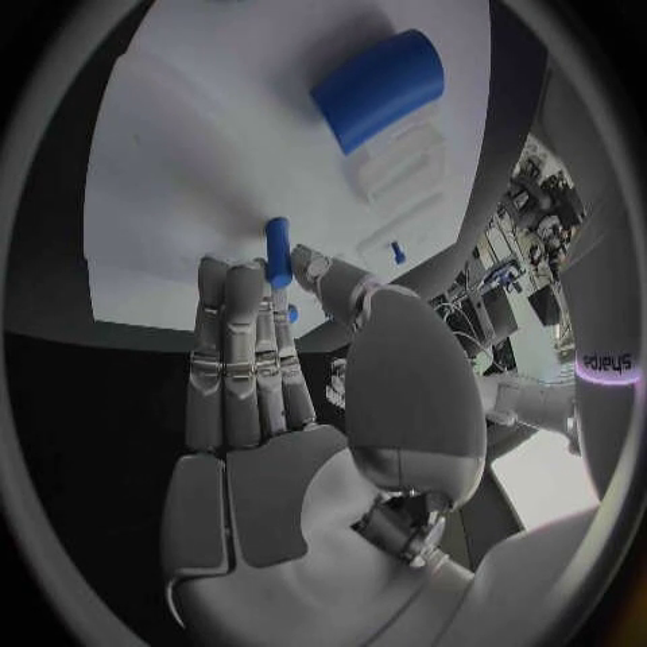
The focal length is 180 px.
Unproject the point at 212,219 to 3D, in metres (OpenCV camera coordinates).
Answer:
(-0.074, -0.057, 0.104)

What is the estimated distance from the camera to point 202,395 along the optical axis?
6.9 centimetres

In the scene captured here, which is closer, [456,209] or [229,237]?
[229,237]

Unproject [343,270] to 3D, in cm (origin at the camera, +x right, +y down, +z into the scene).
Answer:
(1.2, -2.0, 8.6)

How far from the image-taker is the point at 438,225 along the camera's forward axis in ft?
0.67

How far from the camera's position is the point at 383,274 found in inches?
11.03

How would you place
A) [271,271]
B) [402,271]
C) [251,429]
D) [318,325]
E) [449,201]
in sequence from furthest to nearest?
[318,325], [402,271], [449,201], [271,271], [251,429]

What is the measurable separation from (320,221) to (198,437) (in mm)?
149

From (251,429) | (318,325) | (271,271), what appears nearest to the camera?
(251,429)

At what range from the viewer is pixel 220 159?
7.7 centimetres

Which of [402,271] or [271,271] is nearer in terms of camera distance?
[271,271]

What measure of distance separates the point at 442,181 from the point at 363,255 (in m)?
0.12

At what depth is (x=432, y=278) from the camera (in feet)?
1.33

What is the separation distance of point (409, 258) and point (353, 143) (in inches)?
9.10

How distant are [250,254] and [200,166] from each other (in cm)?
7.8

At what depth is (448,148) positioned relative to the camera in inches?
4.14

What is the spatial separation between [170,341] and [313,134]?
29.3cm

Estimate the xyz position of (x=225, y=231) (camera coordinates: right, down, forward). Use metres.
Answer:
(-0.069, -0.054, 0.118)

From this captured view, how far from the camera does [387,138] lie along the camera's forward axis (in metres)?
0.10

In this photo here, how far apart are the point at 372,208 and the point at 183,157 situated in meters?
0.14

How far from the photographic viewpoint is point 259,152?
0.08m

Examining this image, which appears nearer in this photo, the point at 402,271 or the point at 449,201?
the point at 449,201

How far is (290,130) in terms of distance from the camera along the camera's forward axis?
0.255ft
